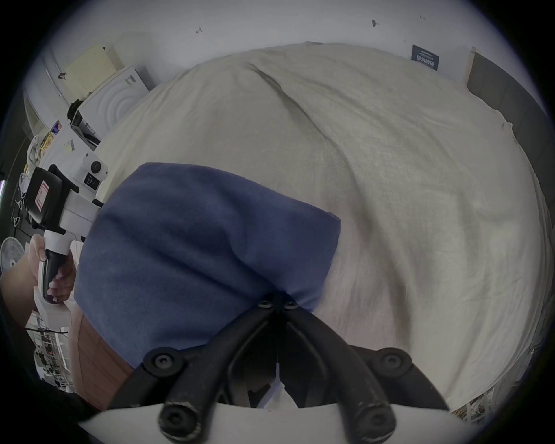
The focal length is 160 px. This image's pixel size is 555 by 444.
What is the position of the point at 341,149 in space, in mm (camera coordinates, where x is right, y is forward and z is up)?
(58, 131, 65)

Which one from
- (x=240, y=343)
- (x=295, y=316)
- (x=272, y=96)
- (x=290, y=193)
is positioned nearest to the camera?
(x=240, y=343)

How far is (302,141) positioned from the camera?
0.143 meters

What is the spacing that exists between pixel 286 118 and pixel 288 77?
0.445 ft

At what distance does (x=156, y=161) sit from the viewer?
0.595ft

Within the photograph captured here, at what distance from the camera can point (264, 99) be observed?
18.9cm

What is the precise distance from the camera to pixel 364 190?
4.47 inches

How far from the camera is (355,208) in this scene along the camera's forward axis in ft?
0.361

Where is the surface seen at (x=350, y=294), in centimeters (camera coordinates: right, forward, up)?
(4.6, 9.0, -4.5)

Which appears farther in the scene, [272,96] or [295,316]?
[272,96]

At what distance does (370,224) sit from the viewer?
0.104m

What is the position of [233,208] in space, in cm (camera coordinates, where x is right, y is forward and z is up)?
(-3.2, 11.6, 1.0)

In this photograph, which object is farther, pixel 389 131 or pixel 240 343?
pixel 389 131

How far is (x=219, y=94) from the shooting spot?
0.229m

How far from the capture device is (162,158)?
180 mm

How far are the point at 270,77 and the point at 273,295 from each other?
33.1 cm

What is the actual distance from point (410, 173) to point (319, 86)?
179mm

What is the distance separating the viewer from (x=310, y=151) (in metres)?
0.136

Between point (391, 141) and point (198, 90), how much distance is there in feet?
1.327

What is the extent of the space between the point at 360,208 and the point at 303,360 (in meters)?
0.102

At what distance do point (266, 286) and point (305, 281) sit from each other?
27mm

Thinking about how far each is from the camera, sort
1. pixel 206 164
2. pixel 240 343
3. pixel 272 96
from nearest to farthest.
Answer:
pixel 240 343 → pixel 206 164 → pixel 272 96
